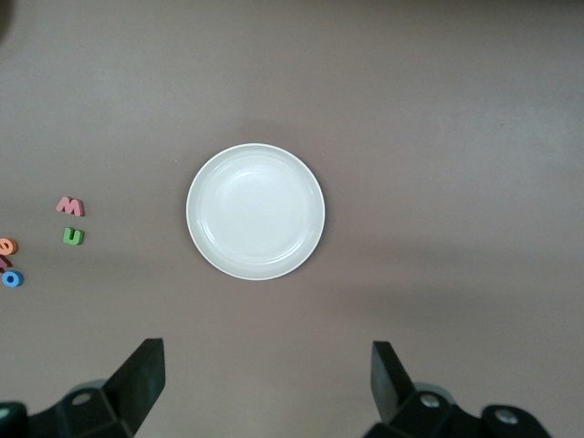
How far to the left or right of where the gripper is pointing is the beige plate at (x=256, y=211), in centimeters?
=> It's 4.1 cm left.
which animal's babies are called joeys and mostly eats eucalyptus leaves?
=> The koala
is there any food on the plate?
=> No, the plate is empty.
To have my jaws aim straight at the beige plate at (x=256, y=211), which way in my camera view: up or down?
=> Up in the wrist-cam view.
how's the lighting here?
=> Soft and a bit dim, darker at the top
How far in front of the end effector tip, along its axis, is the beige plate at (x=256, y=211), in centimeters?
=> About 36.9 cm, forward only.
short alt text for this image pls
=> White plate and colorful letters on a plain surface
